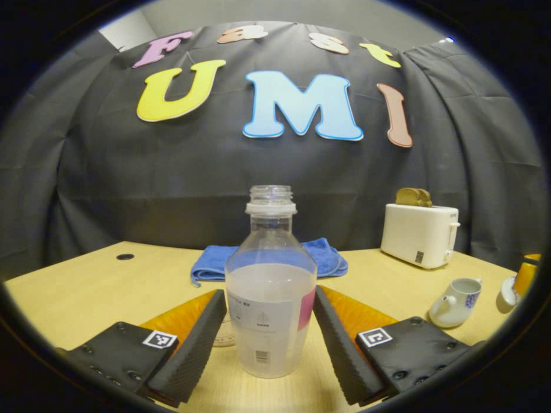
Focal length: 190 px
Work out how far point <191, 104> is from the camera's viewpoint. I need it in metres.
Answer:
0.499 metres
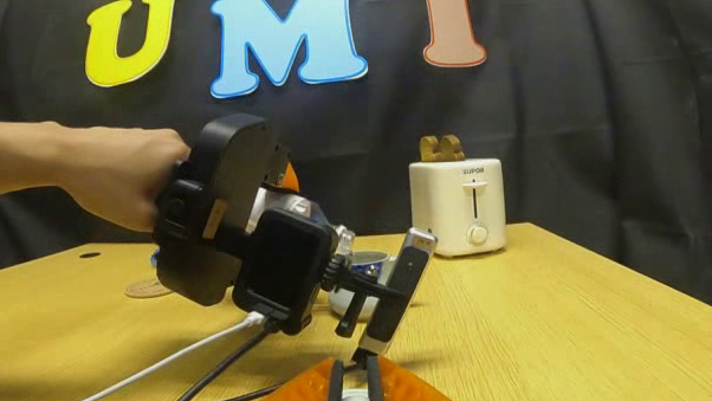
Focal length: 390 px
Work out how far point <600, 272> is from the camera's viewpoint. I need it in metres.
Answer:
0.392 metres
